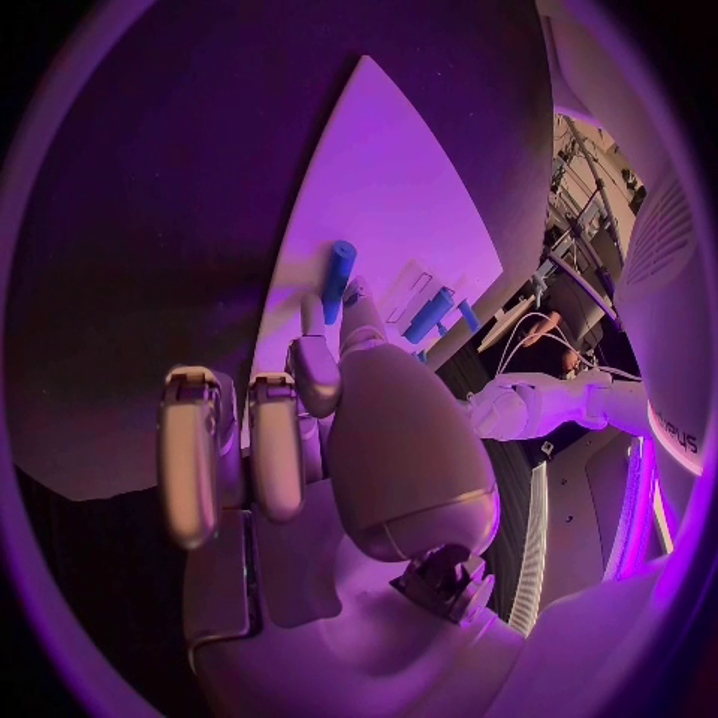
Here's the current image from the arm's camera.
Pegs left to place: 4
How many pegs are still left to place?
There are 4 pegs left to place.
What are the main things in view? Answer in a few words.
Robot hand, table, small coloured parts, cables, another robot arm
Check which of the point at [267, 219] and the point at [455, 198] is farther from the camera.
The point at [455, 198], I'd say.
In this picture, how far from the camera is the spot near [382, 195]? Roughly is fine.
About 10 cm from the camera.
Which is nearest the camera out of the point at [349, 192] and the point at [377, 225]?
That would be the point at [349, 192].
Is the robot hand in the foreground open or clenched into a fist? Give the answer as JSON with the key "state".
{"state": "open"}
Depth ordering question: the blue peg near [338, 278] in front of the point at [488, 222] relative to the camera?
Yes.
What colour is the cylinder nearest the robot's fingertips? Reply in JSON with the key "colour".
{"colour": "blue"}
